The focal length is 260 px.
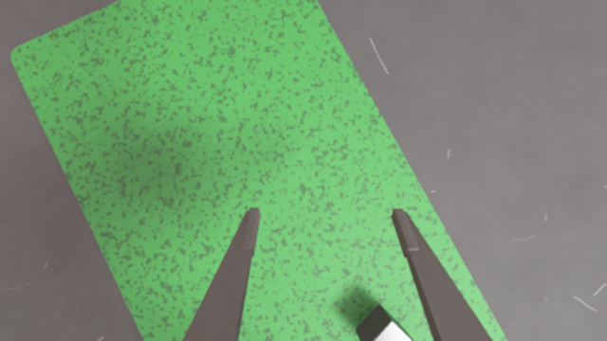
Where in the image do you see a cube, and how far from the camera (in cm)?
[381,328], 19.5 cm

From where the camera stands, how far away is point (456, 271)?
0.23 m

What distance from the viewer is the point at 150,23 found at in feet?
0.78

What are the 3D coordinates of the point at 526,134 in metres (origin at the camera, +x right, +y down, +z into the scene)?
(0.208, -0.033, 0.242)

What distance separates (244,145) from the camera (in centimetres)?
23.1

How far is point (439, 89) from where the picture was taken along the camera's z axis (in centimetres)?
24.3

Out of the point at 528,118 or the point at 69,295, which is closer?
the point at 69,295

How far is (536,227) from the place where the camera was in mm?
235

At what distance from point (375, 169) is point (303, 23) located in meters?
0.15

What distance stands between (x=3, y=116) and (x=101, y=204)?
0.12 m

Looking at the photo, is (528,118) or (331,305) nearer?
(331,305)

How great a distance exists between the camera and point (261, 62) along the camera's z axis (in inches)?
9.35

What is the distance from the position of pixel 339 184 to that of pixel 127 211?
184 millimetres

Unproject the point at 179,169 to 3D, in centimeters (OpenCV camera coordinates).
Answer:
(-10.8, -0.1, 22.7)

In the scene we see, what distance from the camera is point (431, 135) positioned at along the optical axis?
0.783ft

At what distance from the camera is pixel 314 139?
233 millimetres

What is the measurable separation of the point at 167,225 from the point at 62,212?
0.09 metres
